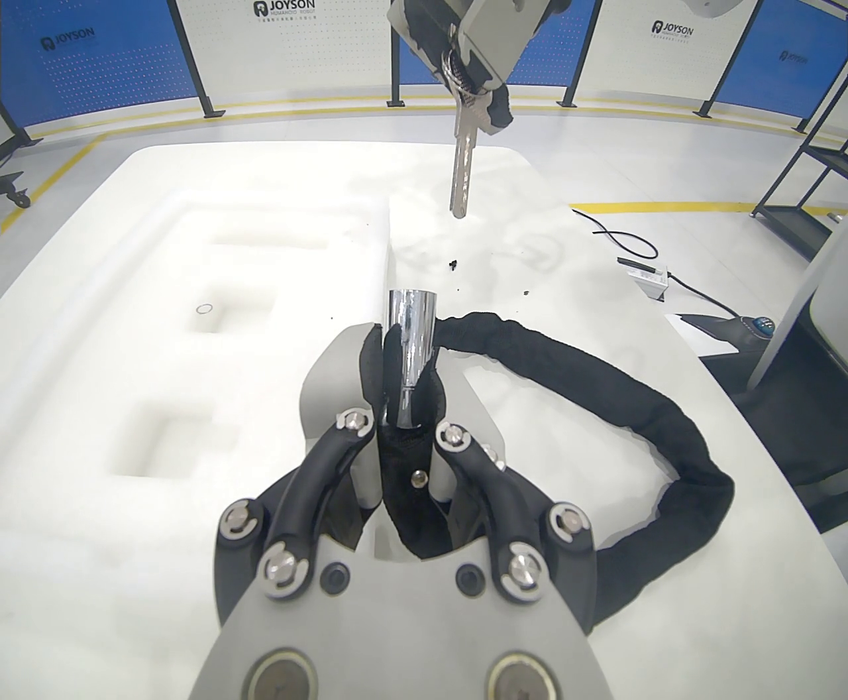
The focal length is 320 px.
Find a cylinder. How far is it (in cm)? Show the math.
Pixel: (411, 319)
Edges: (405, 428), (411, 290)
Size in pixels = sqrt((411 - 405)^2 + (428 - 290)^2) = 138 px
True size: about 5.0 cm
Depth = focal length * true size / size in pixels = 320 * 5.0 / 138 = 11.6 cm
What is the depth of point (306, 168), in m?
0.422
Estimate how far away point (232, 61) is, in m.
2.195
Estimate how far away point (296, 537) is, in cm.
6.3
